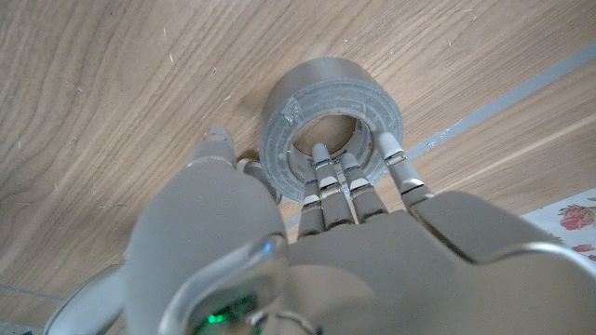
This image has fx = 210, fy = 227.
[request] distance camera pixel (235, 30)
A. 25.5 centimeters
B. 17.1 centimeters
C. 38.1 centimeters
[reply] B. 17.1 centimeters
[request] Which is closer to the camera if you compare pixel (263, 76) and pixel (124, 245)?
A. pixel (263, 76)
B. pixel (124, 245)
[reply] A. pixel (263, 76)
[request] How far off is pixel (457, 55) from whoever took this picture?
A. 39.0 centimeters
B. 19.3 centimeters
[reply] B. 19.3 centimeters
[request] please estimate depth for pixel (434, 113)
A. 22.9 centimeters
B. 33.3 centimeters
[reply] A. 22.9 centimeters
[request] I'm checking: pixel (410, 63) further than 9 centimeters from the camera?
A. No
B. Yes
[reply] B. Yes
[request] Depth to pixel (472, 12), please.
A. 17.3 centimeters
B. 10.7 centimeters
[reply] A. 17.3 centimeters
